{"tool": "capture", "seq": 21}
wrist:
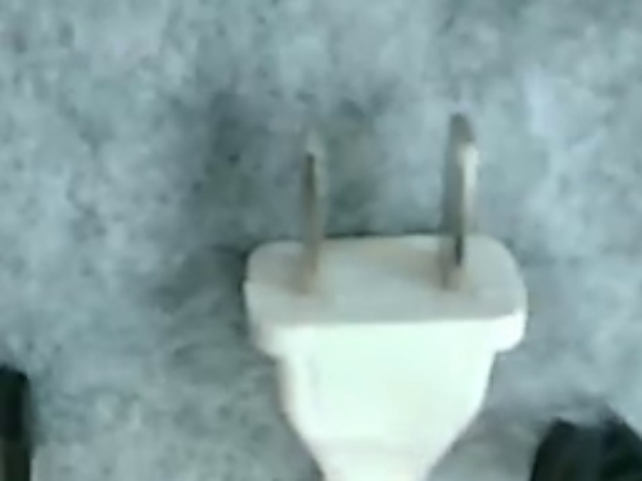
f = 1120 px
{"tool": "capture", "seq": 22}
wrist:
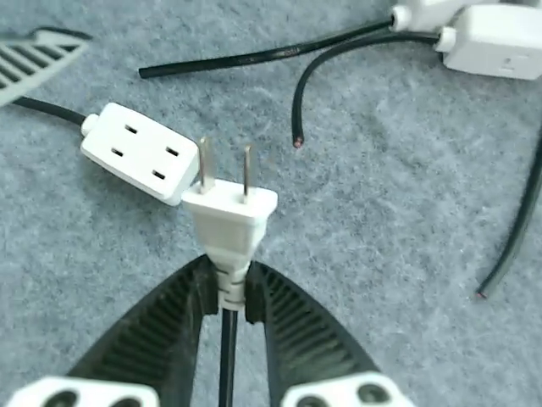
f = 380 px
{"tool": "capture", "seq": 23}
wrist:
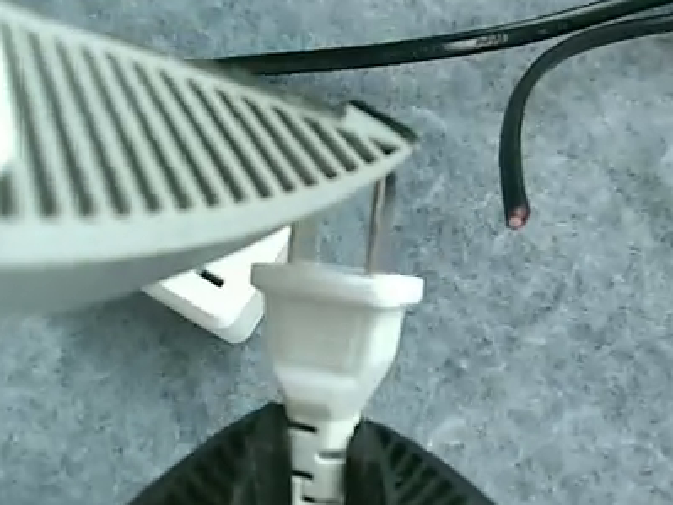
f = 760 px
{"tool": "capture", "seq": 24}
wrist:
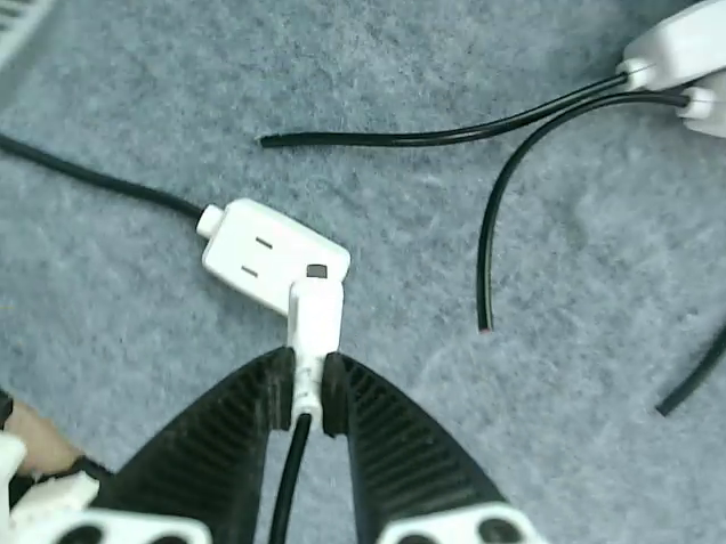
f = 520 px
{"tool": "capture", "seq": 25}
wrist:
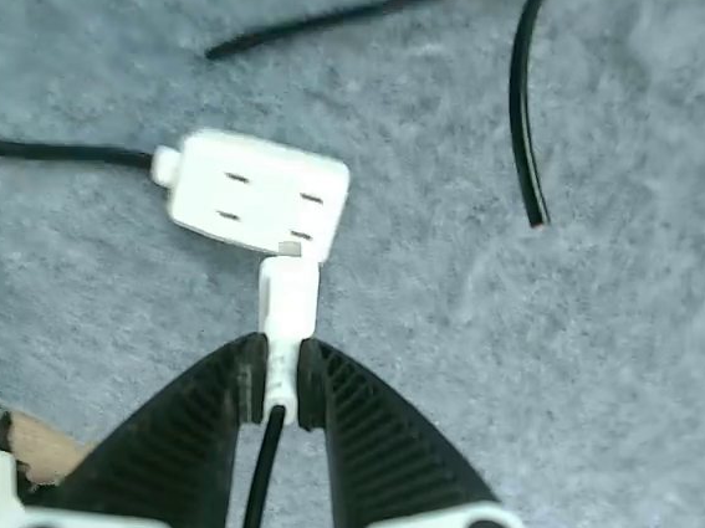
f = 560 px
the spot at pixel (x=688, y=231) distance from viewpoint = 192 millimetres
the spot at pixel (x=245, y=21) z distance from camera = 174 millimetres
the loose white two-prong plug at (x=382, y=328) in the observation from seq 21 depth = 109 millimetres
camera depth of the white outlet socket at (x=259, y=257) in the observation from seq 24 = 187 millimetres
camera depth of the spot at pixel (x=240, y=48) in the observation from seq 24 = 199 millimetres
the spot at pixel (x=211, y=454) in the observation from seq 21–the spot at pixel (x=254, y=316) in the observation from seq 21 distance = 25 millimetres
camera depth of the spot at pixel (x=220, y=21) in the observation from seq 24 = 197 millimetres
